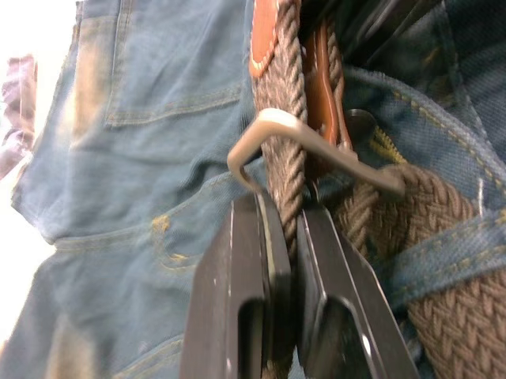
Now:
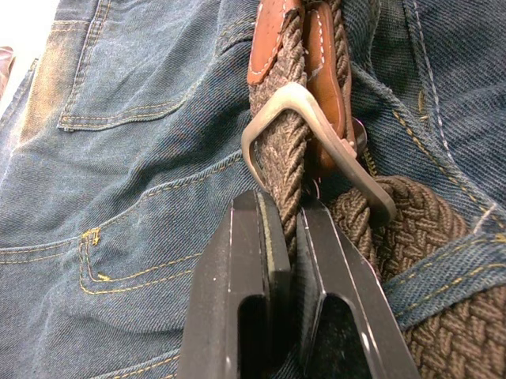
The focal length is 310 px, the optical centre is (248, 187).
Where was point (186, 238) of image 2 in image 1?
hidden
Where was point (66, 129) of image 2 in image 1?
[114, 125]
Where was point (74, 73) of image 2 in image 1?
[111, 70]
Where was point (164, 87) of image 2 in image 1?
[200, 79]
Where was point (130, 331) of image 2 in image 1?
hidden
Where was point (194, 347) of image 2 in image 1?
on the gripper
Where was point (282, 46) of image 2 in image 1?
moved
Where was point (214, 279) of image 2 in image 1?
on the gripper
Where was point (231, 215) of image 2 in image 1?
on the gripper
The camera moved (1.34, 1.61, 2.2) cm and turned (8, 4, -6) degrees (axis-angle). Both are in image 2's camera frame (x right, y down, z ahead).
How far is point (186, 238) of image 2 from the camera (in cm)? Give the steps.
In image 1: hidden, so can't triangulate
Depth by eye ≈ 13.3 cm
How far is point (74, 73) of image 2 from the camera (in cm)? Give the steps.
In image 1: (111, 70)
Lens distortion: small
With the camera's turn undone = (111, 70) rotated by (-8, -4, 6) degrees = (102, 100)
Disparity in x = 102 - 74 = 28 px
Pixels from centre = 102 - 248 = -146 px
Depth = (focal length · move right - pixels from centre · move ahead) / disparity = (310 · 1.34 - (-146) · 2.2) / 28 = (415.4 - (-321.2)) / 28 = 736.6 / 28 = 26.3 cm
